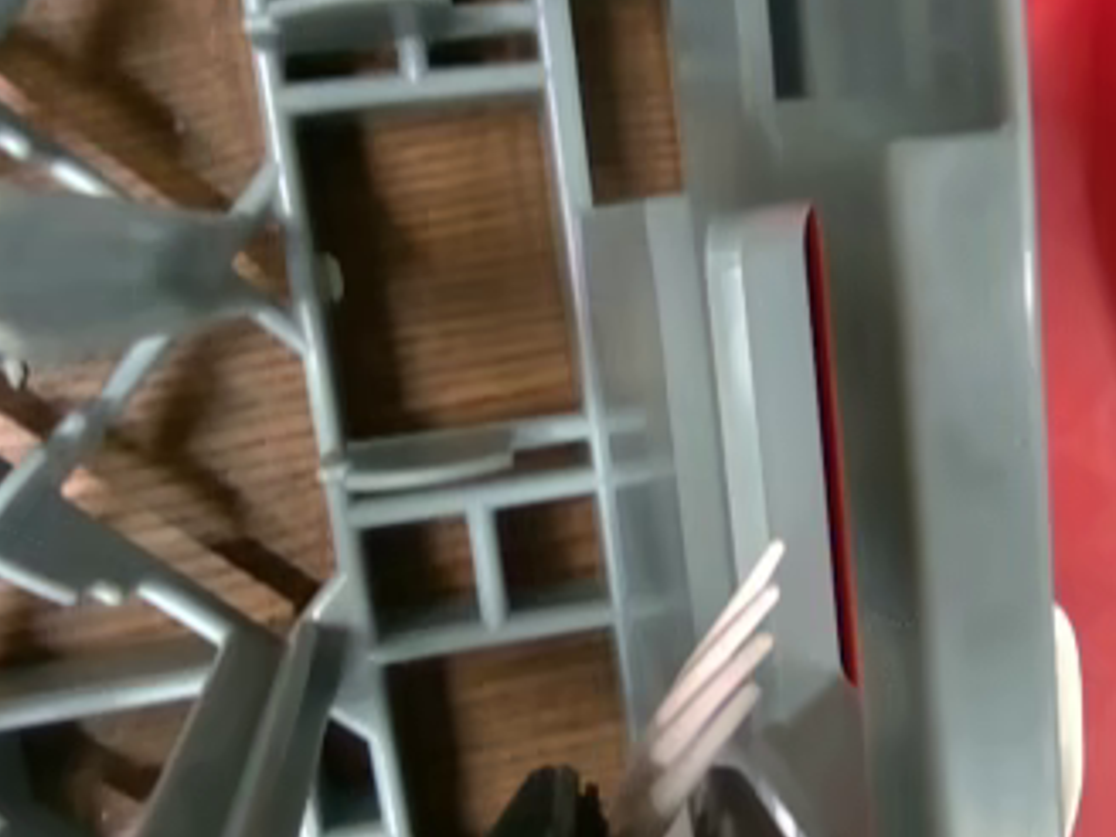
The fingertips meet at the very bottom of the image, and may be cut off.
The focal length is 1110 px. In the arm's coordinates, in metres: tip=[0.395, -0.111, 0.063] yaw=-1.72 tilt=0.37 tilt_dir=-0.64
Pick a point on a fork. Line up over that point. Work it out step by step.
Fork: at (699, 709)
Spot straight below the gripper: (637, 822)
Error right in the picture ≈ 0.007 m
Error up in the picture ≈ 0.008 m
Picture right, in the arm's axes = (cos(yaw), sin(yaw)) = (cos(-1.72), sin(-1.72)) = (-0.149, -0.989)
Picture up, in the arm's axes = (-sin(yaw), cos(yaw)) = (0.989, -0.149)
Move = error right · picture right + error up · picture up = 0.007 · (-0.149, -0.989) + 0.008 · (0.989, -0.149) = (0.007, -0.008) m
Target = tip + move = (0.395, -0.111) + (0.007, -0.008) = (0.402, -0.119) m
Length of the move = √(0.007² + (-0.008)²) = 0.011 m
Lined up to begin with (within 0.02 m)? 0.011 < 0.02, so yes
